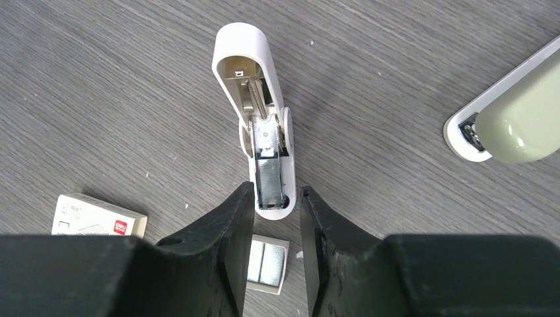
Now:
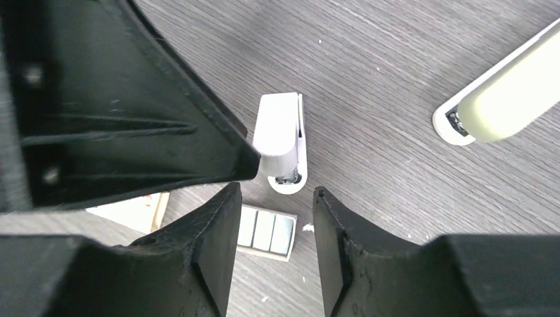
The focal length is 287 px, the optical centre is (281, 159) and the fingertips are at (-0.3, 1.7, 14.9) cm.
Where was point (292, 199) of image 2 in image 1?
[283, 223]
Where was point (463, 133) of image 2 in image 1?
[479, 148]
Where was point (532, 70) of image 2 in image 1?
out of view
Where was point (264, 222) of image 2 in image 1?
[253, 251]
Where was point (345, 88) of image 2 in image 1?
[342, 96]
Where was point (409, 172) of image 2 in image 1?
[416, 192]
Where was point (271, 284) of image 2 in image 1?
out of view
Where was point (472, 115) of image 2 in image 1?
[501, 130]
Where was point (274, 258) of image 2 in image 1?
[265, 290]
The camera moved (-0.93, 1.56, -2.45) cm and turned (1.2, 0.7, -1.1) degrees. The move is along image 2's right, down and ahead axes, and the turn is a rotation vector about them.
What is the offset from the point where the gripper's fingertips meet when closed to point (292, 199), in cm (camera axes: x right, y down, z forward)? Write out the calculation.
In image 1: (283, 223)
Lens distortion: small
With the camera's turn undone = (283, 223) rotated by (-1.2, -0.7, 1.1) degrees = (278, 229)
Parallax in y = 229 - 199 = 30 px
Pixels from centre = 229 - 159 = 70 px
Depth = (focal length * move down - pixels from centre * move ahead) / parallax = (287 * 1.56 - 70 * (-2.45)) / 30 = (447.72 - (-171.5)) / 30 = 619.22 / 30 = 20.6 cm
Right of the camera = (x - centre x) * depth / focal length = (292 - 281) * 20.6 / 287 = 0.8 cm
Down from the camera = (y - centre y) * depth / focal length = (199 - 159) * 20.6 / 287 = 2.9 cm
Offset = (right, down, depth) - fingertips = (0.8, 2.9, 20.6) - (-0.3, 1.7, 14.9) = (1.1, 1.2, 5.7) cm
Between the fingers? no
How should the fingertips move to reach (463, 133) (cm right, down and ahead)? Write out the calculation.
In image 1: (479, 148)
Lens distortion: small
With the camera's turn undone = (479, 148) rotated by (-1.2, -0.7, 1.1) degrees = (474, 158)
Parallax in y = 158 - 133 = 25 px
Pixels from centre = 158 - 159 = -1 px
Depth = (focal length * move down - pixels from centre * move ahead) / parallax = (287 * 1.56 - (-1) * (-2.45)) / 25 = (447.72 - 2.45) / 25 = 445.27 / 25 = 17.8 cm
Right of the camera = (x - centre x) * depth / focal length = (463 - 281) * 17.8 / 287 = 11.3 cm
Down from the camera = (y - centre y) * depth / focal length = (133 - 159) * 17.8 / 287 = -1.6 cm
Offset = (right, down, depth) - fingertips = (11.3, -1.6, 17.8) - (-0.3, 1.7, 14.9) = (11.6, -3.3, 2.9) cm
Between the fingers? no
